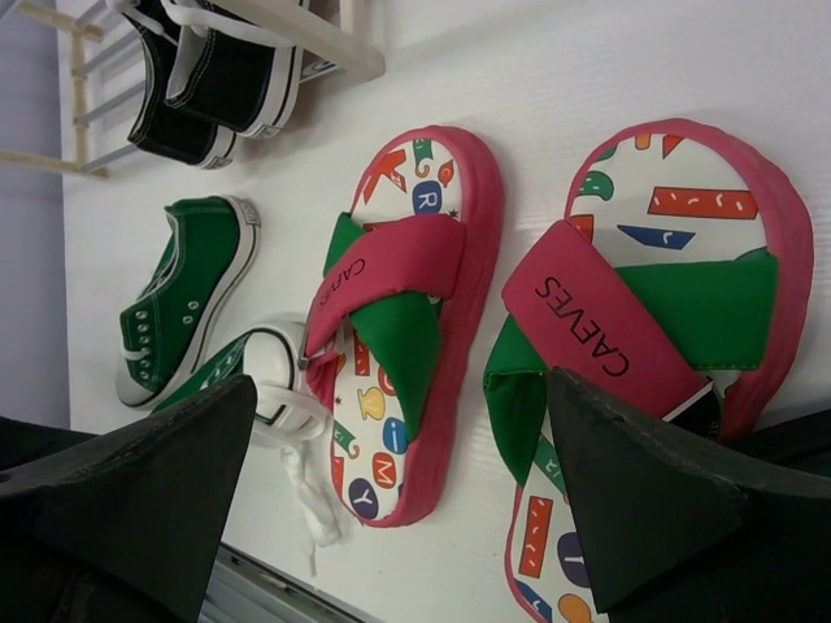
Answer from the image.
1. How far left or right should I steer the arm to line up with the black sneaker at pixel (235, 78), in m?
left: 0.114 meters
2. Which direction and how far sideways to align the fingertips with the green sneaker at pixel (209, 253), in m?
left: 0.165 meters
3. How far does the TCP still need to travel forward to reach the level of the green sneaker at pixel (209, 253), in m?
0.229 meters
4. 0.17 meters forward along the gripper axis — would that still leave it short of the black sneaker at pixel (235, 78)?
yes
